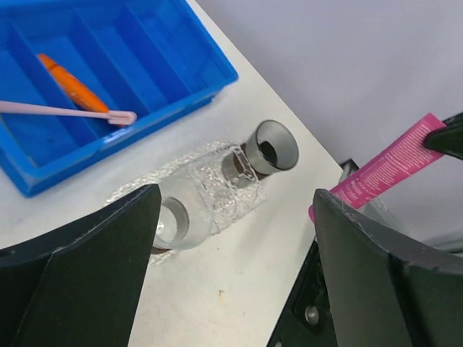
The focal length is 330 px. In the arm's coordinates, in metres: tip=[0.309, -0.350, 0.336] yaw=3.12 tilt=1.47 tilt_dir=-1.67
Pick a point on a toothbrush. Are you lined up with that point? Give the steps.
Toothbrush: pixel (59, 109)
Going straight down, the gripper lands at: (76, 290)
Error right in the picture ≈ -0.082 m
Error up in the picture ≈ 0.178 m
Picture right, in the arm's axes = (cos(yaw), sin(yaw)) = (cos(3.12), sin(3.12)) = (-1.000, 0.022)
Picture up, in the arm's axes = (-sin(yaw), cos(yaw)) = (-0.022, -1.000)
Move = error right × picture right + error up × picture up = -0.082 × (-1.000, 0.022) + 0.178 × (-0.022, -1.000) = (0.078, -0.180) m
New position = tip + move = (0.309, -0.350) + (0.078, -0.180) = (0.387, -0.530) m
Length of the move = √(0.078² + (-0.180)²) = 0.196 m
Lined up (within 0.02 m)? 0.196 ≥ 0.02, so no
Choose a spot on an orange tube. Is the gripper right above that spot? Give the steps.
Orange tube: pixel (71, 84)
Going straight down, the gripper lands at: (76, 290)
Error right in the picture ≈ -0.079 m
Error up in the picture ≈ 0.235 m
Picture right, in the arm's axes = (cos(yaw), sin(yaw)) = (cos(3.12), sin(3.12)) = (-1.000, 0.022)
Picture up, in the arm's axes = (-sin(yaw), cos(yaw)) = (-0.022, -1.000)
Move = error right × picture right + error up × picture up = -0.079 × (-1.000, 0.022) + 0.235 × (-0.022, -1.000) = (0.074, -0.237) m
New position = tip + move = (0.309, -0.350) + (0.074, -0.237) = (0.383, -0.587) m
Length of the move = √(0.074² + (-0.237)²) = 0.248 m
Lined up (within 0.02 m)? 0.248 ≥ 0.02, so no
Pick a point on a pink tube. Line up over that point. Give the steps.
Pink tube: pixel (391, 165)
Going straight down, the gripper lands at: (76, 290)
Error right in the picture ≈ 0.163 m
Error up in the picture ≈ 0.078 m
Picture right, in the arm's axes = (cos(yaw), sin(yaw)) = (cos(3.12), sin(3.12)) = (-1.000, 0.022)
Picture up, in the arm's axes = (-sin(yaw), cos(yaw)) = (-0.022, -1.000)
Move = error right × picture right + error up × picture up = 0.163 × (-1.000, 0.022) + 0.078 × (-0.022, -1.000) = (-0.165, -0.074) m
New position = tip + move = (0.309, -0.350) + (-0.165, -0.074) = (0.144, -0.424) m
Length of the move = √((-0.165)² + (-0.074)²) = 0.181 m
Lined up before moving (within 0.02 m)? 0.181 ≥ 0.02, so no
